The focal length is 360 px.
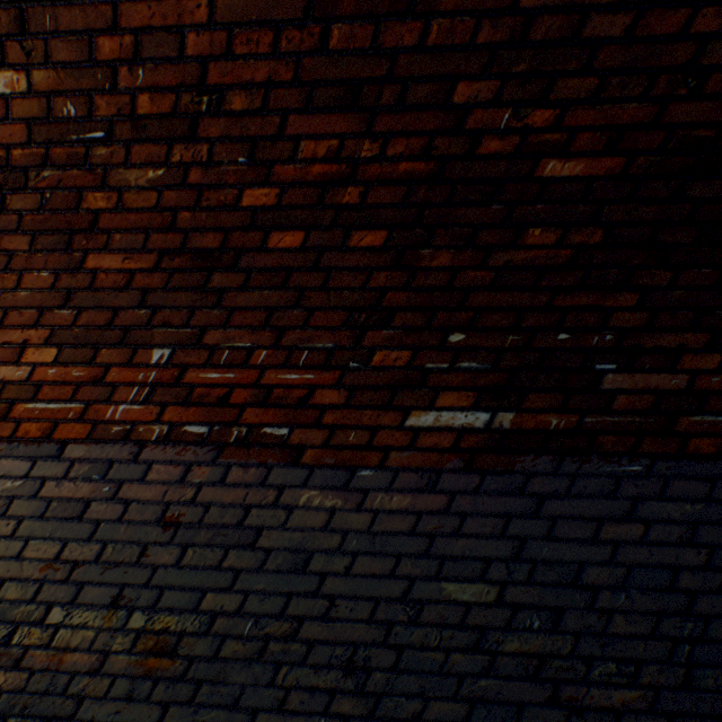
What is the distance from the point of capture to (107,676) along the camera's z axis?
1.44m

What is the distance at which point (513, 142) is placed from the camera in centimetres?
139

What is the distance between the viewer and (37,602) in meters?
1.50

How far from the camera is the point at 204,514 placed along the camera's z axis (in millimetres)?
1505

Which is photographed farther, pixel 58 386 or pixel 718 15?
pixel 58 386

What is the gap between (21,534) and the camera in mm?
1542

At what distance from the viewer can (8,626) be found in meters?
1.49

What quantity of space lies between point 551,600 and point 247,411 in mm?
1411

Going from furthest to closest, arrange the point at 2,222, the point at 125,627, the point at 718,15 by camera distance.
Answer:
1. the point at 2,222
2. the point at 125,627
3. the point at 718,15

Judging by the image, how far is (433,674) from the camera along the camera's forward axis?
1.37m

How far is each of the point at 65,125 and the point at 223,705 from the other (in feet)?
7.81

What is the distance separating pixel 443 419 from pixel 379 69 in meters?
1.35

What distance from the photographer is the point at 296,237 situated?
5.02 feet

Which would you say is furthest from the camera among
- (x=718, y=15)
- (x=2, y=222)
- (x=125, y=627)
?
(x=2, y=222)

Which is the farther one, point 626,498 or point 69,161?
point 69,161

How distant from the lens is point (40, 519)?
1.54 metres

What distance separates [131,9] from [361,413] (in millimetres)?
1691

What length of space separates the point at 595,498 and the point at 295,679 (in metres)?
1.36

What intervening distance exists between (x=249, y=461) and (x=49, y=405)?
947 mm

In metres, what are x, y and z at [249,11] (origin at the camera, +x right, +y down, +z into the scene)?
(-0.39, -1.22, 1.26)

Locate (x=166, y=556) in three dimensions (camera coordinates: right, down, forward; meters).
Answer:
(-0.80, 0.81, 1.49)

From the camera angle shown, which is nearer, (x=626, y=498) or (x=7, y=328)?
(x=626, y=498)

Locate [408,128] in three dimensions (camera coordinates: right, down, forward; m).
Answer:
(0.18, -0.90, 1.39)
